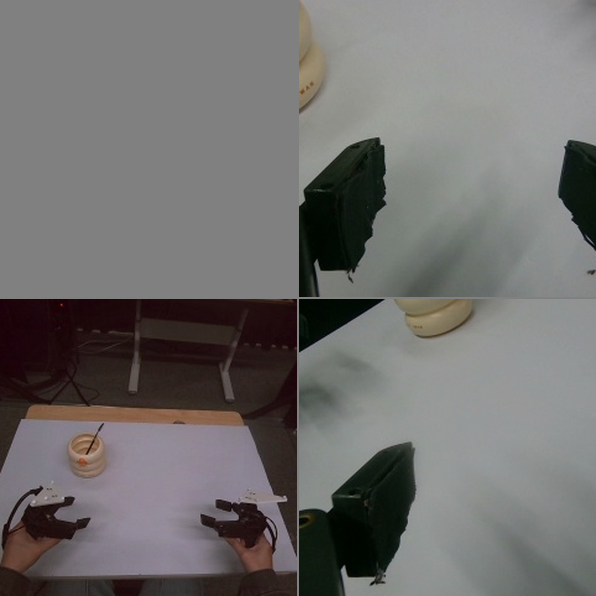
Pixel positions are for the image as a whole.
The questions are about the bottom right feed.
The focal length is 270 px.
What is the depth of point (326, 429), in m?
0.32
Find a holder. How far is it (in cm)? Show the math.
Pixel: (434, 313)
Edges: (404, 318), (467, 318)
Size in pixels = 467 - 404 = 63 px
Physical size ≈ 8.9 cm
Depth = focal length * physical size / size in pixels = 270 * 8.9 / 63 = 38.1 cm
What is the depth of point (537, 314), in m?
0.34
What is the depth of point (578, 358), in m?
0.26
